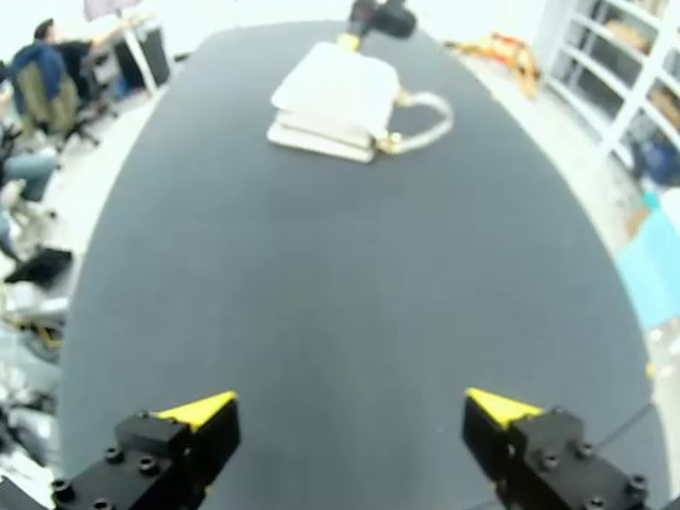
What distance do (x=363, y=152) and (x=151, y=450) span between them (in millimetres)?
367

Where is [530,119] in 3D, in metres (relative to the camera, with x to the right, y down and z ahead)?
(1.555, -1.174, 2.069)

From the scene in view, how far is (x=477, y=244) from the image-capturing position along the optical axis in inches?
12.33

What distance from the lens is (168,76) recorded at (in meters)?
2.16

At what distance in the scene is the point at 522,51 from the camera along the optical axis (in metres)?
2.34

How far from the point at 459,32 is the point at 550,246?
3201 mm

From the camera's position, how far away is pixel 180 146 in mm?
390

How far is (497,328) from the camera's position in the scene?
26.1 centimetres

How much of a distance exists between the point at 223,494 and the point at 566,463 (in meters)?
0.23

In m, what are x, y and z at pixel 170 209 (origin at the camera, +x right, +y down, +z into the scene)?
(-0.197, -0.056, 0.322)

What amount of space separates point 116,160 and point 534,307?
7.532ft

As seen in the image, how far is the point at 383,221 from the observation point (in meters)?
0.32

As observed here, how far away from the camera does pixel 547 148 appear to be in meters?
1.85

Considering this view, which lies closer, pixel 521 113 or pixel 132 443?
pixel 132 443

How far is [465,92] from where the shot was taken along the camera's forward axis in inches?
20.80

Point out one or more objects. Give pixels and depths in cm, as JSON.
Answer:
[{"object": "bag", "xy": [335, 100], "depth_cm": 35.0}]

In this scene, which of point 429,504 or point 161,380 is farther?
point 161,380

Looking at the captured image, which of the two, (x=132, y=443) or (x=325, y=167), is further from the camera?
(x=325, y=167)
